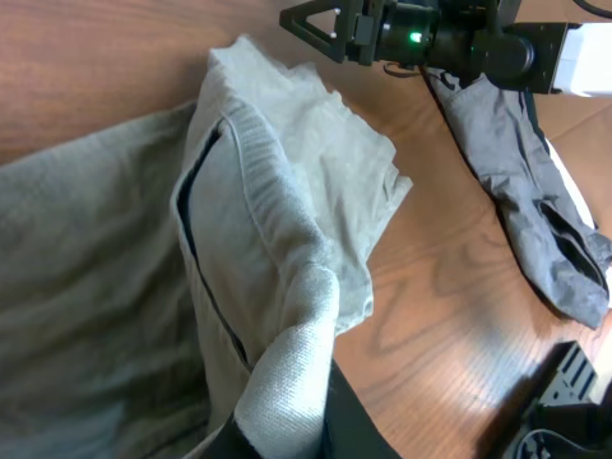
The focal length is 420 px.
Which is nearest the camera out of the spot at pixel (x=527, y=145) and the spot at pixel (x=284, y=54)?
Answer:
the spot at pixel (x=284, y=54)
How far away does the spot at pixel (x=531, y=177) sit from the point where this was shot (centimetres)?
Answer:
~75.1cm
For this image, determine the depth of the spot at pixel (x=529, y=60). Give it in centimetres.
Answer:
~36.2cm
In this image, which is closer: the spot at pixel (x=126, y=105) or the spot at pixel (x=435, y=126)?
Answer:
the spot at pixel (x=126, y=105)
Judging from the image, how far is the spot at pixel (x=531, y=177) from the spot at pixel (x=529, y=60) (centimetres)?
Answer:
~44.6cm
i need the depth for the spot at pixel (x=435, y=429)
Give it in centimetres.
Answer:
~43.1cm
